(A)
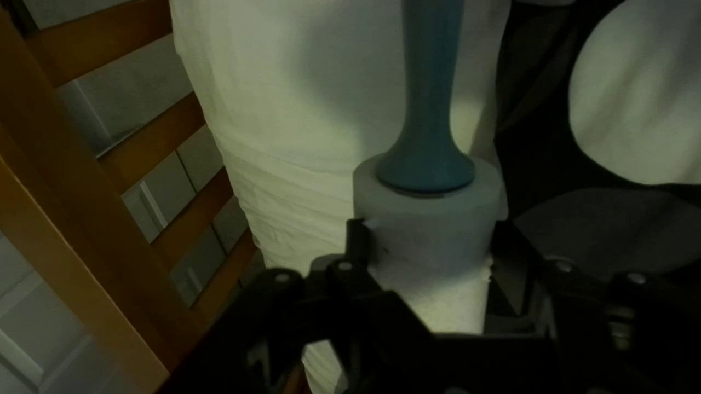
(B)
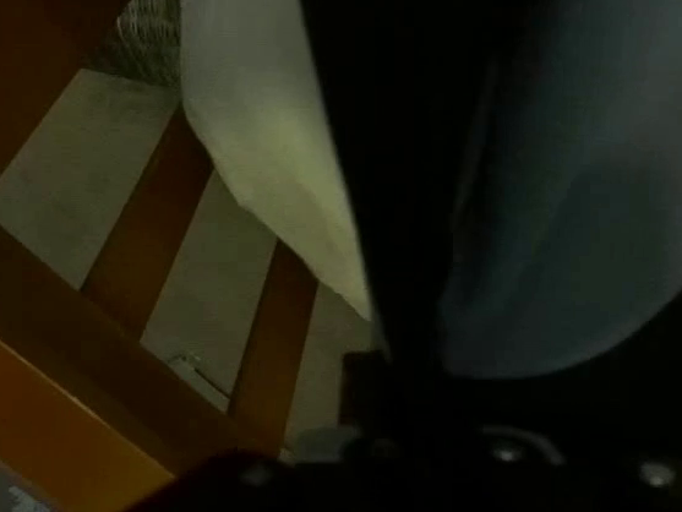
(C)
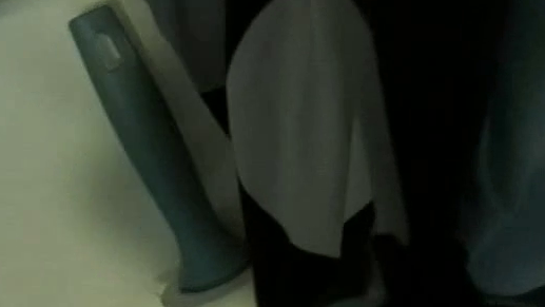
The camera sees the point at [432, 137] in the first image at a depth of 15.1 cm.
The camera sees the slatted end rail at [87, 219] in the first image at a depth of 30.9 cm.
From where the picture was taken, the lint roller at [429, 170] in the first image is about 15.3 cm away.
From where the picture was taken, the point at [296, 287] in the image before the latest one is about 56.0 cm away.
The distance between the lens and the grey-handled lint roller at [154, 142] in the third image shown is 35.2 cm.
